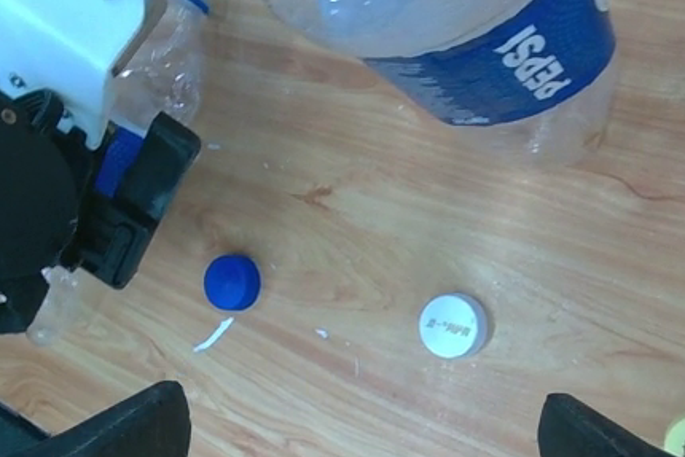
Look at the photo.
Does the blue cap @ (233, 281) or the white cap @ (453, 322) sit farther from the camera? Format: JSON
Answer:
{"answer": "blue cap"}
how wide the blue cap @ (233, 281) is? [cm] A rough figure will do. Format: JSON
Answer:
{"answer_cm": 3}
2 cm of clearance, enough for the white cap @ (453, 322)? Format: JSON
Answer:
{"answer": false}
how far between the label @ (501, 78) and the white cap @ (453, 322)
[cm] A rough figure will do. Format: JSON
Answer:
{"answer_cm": 13}
